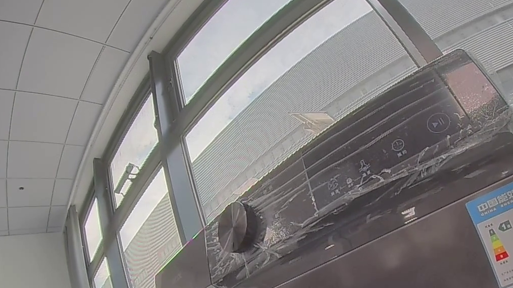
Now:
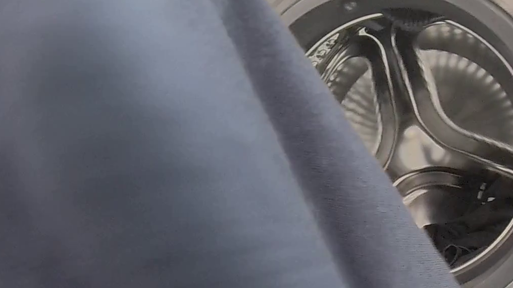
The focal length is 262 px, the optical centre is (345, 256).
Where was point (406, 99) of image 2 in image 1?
out of view
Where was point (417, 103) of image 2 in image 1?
out of view
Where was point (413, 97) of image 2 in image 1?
out of view
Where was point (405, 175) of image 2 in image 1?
out of view
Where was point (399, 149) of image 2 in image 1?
out of view
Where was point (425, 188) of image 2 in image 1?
out of view
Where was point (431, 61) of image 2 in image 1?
out of view
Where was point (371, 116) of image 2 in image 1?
out of view
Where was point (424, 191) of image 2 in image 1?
out of view
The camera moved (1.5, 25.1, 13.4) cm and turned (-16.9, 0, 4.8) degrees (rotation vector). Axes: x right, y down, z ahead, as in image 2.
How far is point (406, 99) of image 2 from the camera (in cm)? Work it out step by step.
Same point in image 1: out of view, so can't triangulate
Depth ≈ 40.5 cm
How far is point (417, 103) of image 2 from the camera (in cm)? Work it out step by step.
Same point in image 1: out of view, so can't triangulate
Depth ≈ 40.0 cm
